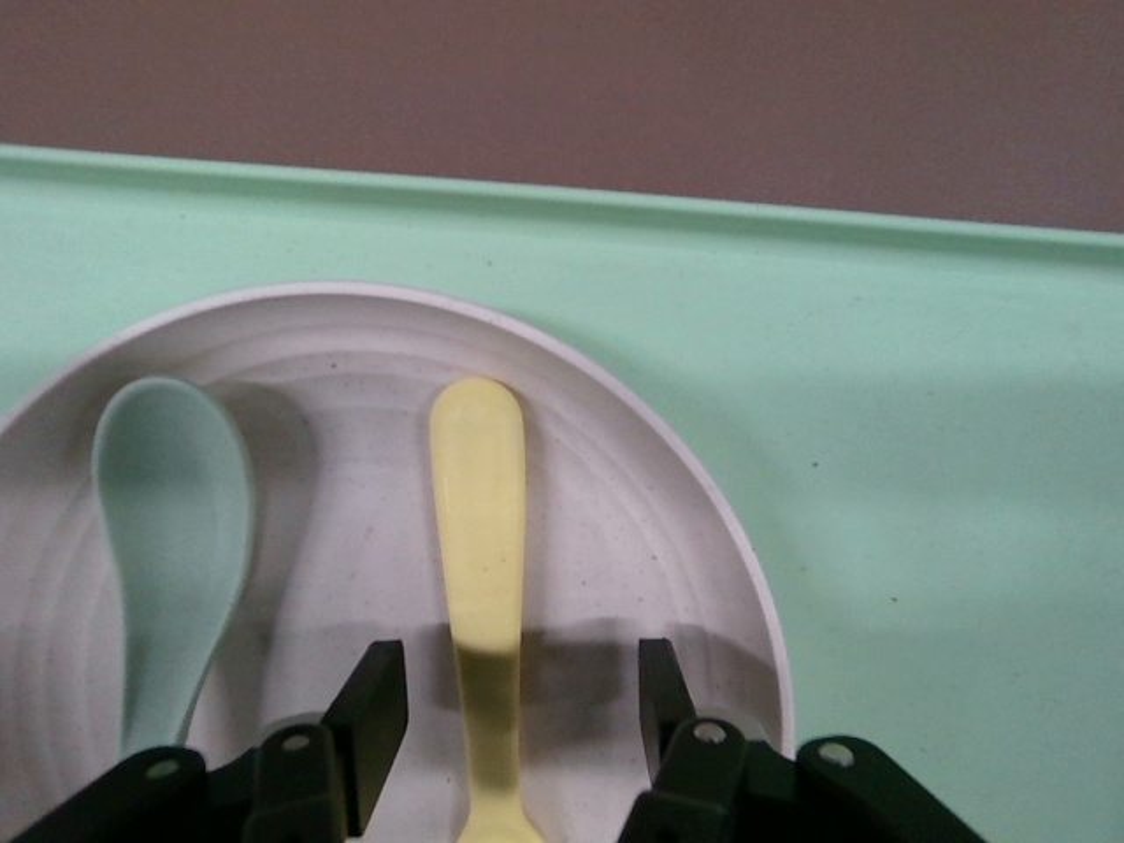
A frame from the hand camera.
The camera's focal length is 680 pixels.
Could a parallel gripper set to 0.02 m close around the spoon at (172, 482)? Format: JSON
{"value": false}
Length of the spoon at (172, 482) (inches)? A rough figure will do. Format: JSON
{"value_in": 3}
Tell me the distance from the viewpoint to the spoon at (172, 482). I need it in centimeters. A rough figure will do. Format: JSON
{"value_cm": 15}
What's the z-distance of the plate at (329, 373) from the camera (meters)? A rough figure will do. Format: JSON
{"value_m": 0.16}
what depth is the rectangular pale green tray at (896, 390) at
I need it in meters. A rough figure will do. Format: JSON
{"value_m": 0.17}
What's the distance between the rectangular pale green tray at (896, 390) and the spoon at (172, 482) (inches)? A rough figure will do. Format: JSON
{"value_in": 7}
